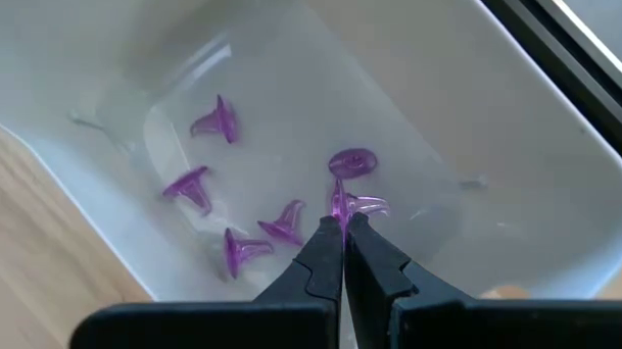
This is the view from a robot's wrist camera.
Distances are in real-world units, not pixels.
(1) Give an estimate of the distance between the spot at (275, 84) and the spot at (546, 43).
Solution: roughly 5.5 inches
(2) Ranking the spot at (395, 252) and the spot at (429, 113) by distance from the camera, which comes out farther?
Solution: the spot at (429, 113)
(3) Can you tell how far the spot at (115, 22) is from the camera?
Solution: roughly 5.7 inches
